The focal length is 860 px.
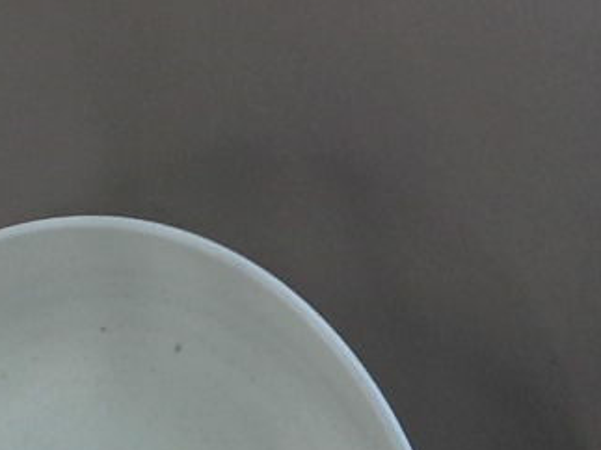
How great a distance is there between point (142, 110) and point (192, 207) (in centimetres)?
3.7

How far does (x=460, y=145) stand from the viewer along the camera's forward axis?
0.22m

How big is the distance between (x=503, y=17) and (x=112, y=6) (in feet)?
0.41

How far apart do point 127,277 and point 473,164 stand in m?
0.10

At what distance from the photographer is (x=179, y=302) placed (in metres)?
0.23

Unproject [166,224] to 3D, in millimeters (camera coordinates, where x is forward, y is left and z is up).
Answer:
(249, 38, 0)

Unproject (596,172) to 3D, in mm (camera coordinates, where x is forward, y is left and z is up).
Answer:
(209, -73, 13)

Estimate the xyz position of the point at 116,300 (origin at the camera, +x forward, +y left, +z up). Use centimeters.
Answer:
(23.5, 4.9, -2.0)

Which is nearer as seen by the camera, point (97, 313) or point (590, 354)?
point (590, 354)

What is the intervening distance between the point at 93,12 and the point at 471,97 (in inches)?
5.01

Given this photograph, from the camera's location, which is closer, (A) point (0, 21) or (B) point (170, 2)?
(B) point (170, 2)

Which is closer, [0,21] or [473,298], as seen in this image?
[473,298]

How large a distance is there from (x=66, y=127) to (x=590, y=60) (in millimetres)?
158

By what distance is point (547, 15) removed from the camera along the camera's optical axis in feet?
0.72

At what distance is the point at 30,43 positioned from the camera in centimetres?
28.0

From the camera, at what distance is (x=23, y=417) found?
0.814ft

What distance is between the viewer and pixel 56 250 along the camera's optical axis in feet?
0.76

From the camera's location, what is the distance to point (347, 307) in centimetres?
22.4

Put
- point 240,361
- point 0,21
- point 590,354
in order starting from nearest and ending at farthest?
point 590,354
point 240,361
point 0,21

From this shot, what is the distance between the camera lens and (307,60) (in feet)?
0.80

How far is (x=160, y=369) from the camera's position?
0.23 m

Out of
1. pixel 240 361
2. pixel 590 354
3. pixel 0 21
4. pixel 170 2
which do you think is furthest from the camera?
pixel 0 21

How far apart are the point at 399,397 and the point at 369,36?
0.321 feet
